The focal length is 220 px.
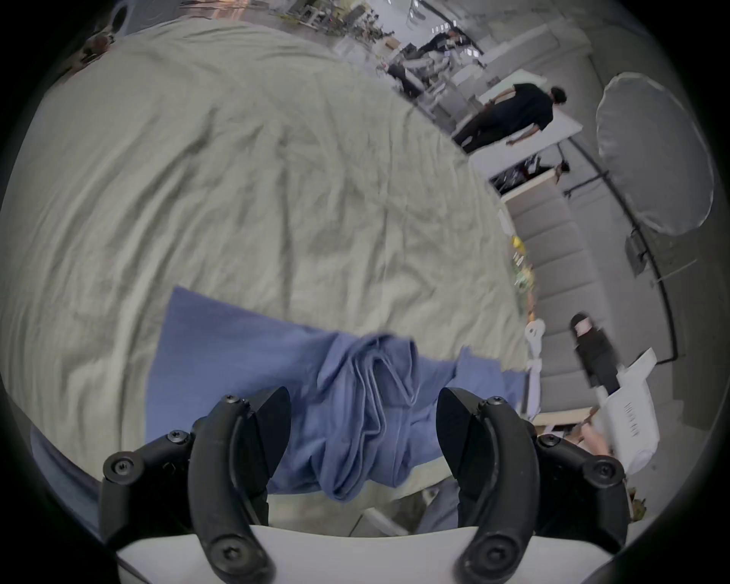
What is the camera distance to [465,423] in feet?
0.253

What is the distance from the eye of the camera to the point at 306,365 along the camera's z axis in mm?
163

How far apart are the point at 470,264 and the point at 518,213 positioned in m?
0.865

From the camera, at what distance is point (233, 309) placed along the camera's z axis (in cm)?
14.4

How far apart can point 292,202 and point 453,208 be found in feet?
1.308

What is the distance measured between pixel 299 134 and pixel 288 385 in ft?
0.983

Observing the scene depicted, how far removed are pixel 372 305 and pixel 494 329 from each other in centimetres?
35.2

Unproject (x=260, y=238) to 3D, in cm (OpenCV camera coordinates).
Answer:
(-9.3, -4.8, 17.3)

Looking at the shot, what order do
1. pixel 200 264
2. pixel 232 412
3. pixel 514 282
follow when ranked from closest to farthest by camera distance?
pixel 232 412, pixel 200 264, pixel 514 282

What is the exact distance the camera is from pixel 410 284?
11.00 inches

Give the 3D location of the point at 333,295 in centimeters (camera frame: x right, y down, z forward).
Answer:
(-3.1, 0.3, 20.5)

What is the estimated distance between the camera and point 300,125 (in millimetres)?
238

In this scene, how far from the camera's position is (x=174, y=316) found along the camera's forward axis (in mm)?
115

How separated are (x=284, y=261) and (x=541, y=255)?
1.083 meters

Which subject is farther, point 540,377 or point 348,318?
point 540,377

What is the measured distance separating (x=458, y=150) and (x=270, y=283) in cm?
101.2

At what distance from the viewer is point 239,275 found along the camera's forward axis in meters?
0.155

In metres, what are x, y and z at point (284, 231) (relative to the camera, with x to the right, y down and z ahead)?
(-0.076, -0.058, 0.189)

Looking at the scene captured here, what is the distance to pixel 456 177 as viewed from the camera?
0.573 m

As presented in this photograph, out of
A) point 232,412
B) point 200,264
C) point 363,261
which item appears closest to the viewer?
point 232,412

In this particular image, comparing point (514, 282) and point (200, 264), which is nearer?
point (200, 264)

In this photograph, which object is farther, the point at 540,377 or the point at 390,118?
the point at 540,377

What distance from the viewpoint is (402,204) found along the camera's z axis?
324 mm
